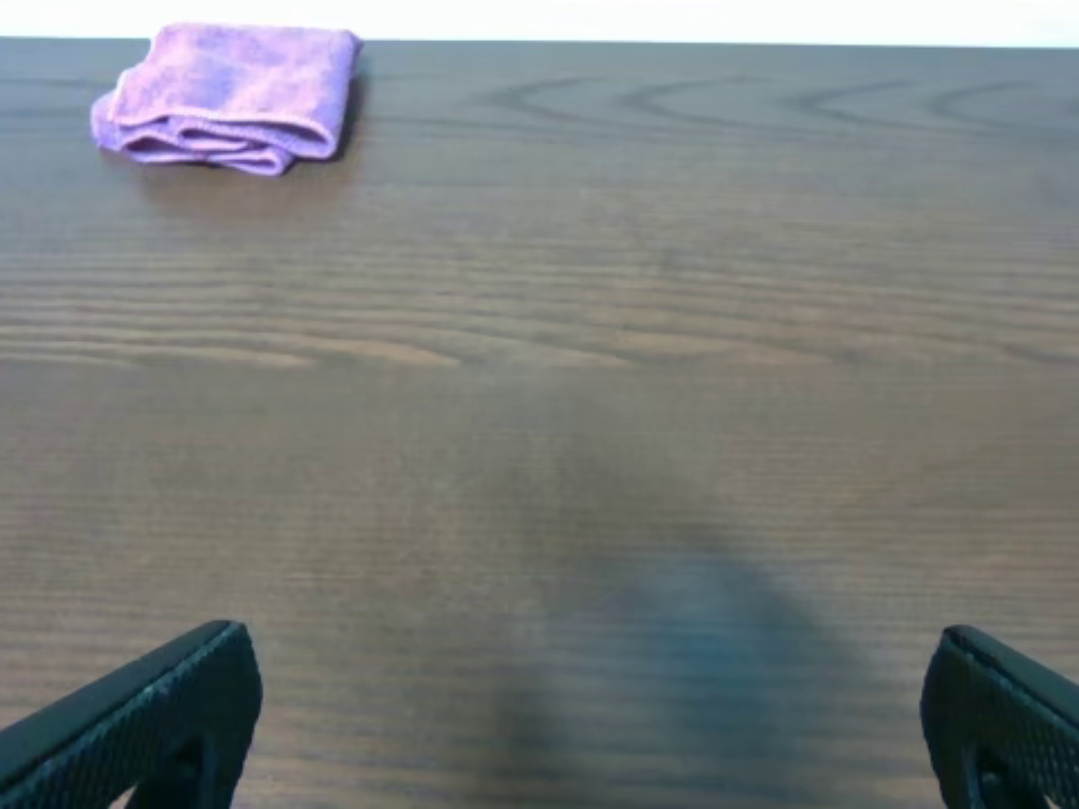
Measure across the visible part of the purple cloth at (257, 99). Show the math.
True size ≈ 12.7 cm
Edge pixels: (115, 88), (344, 106)
Size in the image = sqrt((344 - 115)^2 + (106 - 88)^2) = 230 px
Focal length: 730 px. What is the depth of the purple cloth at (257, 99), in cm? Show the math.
Distance from the camera = focal length * true size / size in the image = 730 * 12.7 / 230 = 40.3 cm
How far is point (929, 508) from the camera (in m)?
0.266
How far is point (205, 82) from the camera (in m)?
0.410
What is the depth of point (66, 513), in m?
0.257
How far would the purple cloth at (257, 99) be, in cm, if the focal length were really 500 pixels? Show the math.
Distance from the camera = focal length * true size / size in the image = 500 * 12.7 / 230 = 27.6 cm
